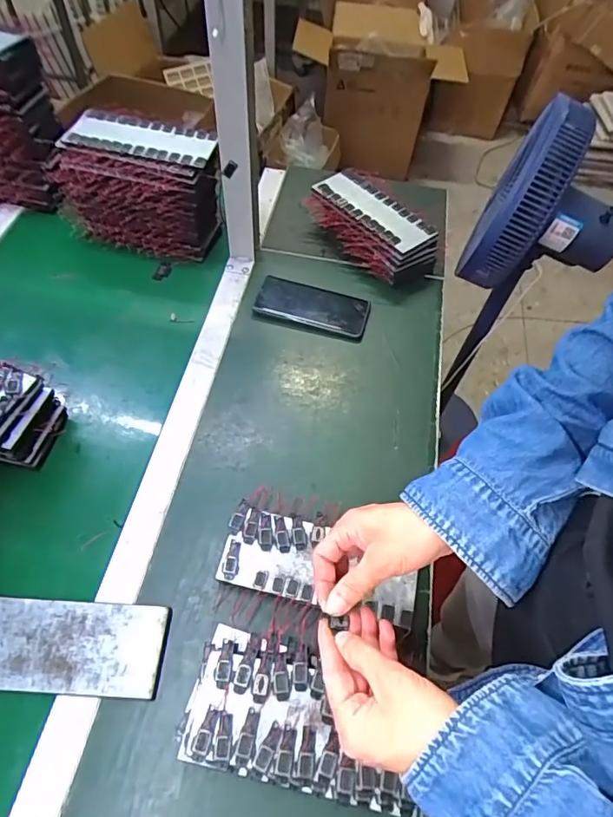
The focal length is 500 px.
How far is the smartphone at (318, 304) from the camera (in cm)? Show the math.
Opposite edges: (257, 294), (367, 322)
True span parallel to the image plane: about 16.8 cm
Span in pixels = sqrt((367 - 257)^2 + (322 - 294)^2) = 114 px
Distance = focal length * true span / span in pixels = 500 * 16.8 / 114 = 73.7 cm
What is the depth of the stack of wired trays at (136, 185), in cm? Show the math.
Opposite edges: (53, 176), (217, 176)
True span parallel to the image plane: about 24.5 cm
Span in pixels = 217 - 53 = 164 px
Distance = focal length * true span / span in pixels = 500 * 24.5 / 164 = 74.7 cm
